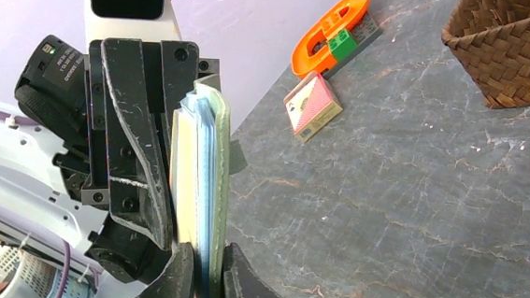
Prompt: hmm, the wicker basket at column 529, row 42... left of my hand or right?
A) right
B) left
Response: A

Prompt: tcp to the wicker basket along the approach axis, how far
A) 108 millimetres
B) 249 millimetres
C) 164 millimetres
Response: C

